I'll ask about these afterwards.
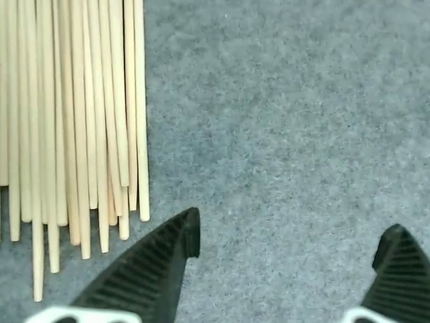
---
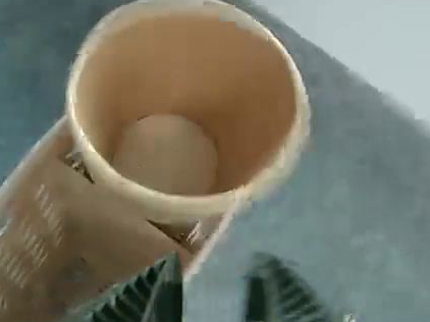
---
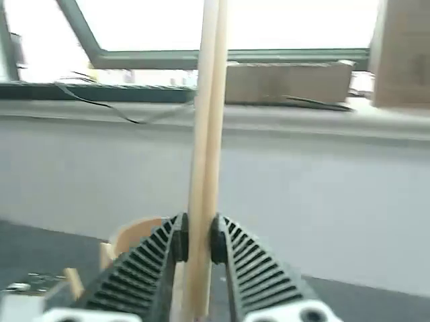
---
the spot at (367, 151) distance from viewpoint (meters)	0.41
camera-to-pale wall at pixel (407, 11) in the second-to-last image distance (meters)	0.34
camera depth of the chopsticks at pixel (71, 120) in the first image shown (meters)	0.18
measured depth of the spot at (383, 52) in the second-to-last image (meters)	0.38
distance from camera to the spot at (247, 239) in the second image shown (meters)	0.34
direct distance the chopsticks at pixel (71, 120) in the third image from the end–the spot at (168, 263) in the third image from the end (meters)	0.12
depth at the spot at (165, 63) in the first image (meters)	0.19
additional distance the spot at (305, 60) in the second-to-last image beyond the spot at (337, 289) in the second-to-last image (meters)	0.08
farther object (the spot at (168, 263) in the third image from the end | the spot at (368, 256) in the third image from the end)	spot at (368, 256) in the third image from the end
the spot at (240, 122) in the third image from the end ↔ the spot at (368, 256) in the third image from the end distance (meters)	0.12
